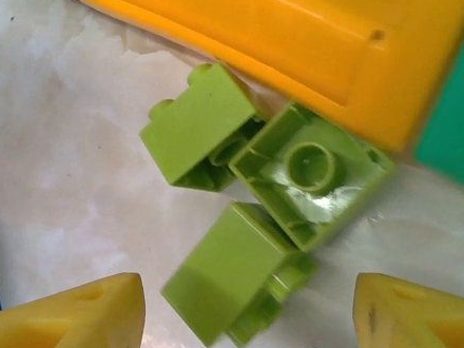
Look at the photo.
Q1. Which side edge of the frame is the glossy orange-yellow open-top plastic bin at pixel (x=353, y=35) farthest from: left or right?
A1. Left

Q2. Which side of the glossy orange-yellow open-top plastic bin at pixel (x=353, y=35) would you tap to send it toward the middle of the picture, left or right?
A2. Right

